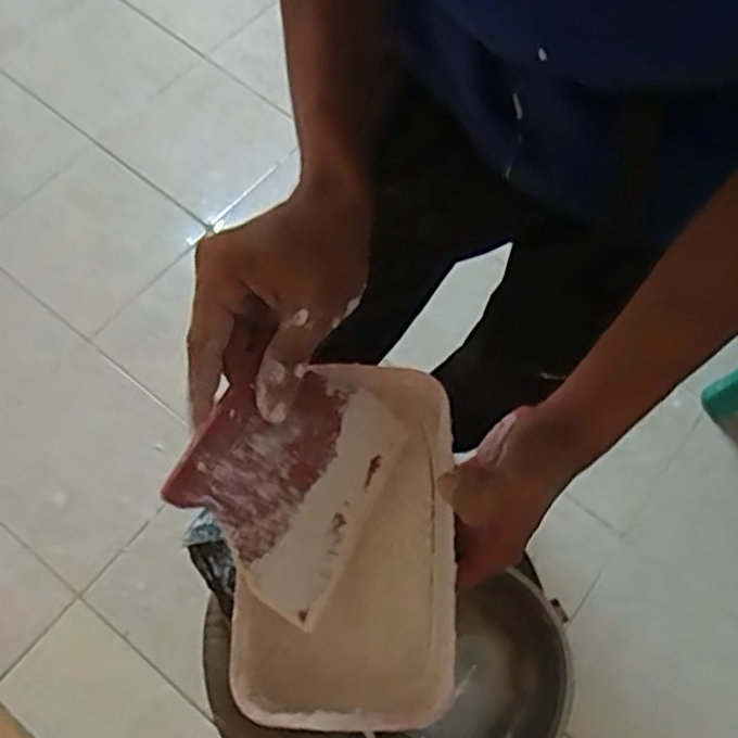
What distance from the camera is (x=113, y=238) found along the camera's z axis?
1391mm

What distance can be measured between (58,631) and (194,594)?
19.7 centimetres

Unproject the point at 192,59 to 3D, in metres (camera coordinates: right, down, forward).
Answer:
(-0.379, -0.666, 1.614)

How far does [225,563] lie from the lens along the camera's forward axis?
591mm

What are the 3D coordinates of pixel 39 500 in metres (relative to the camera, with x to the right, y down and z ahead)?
(-0.512, 0.205, 1.168)

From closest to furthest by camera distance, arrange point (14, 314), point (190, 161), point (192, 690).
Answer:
point (192, 690), point (14, 314), point (190, 161)

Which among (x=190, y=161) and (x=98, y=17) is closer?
(x=190, y=161)

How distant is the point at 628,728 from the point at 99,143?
1.357 meters

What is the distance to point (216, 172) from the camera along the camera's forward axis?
1.465 meters

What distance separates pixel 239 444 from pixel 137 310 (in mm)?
1067

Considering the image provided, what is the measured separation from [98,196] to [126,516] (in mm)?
618

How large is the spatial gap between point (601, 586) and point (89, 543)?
0.782 m

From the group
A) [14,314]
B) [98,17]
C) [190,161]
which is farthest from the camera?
[98,17]

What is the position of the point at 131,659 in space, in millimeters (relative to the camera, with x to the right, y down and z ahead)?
(-346, 423, 1095)

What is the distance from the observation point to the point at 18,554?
112.0 cm

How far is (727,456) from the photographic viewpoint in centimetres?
122.1

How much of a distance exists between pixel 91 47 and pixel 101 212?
432 millimetres

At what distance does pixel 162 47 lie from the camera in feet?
5.289

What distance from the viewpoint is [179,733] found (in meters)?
1.056

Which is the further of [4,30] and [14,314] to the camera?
[4,30]

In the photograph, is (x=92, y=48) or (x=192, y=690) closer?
(x=192, y=690)

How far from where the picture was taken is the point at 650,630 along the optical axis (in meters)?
1.124

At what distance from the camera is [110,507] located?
1181 mm
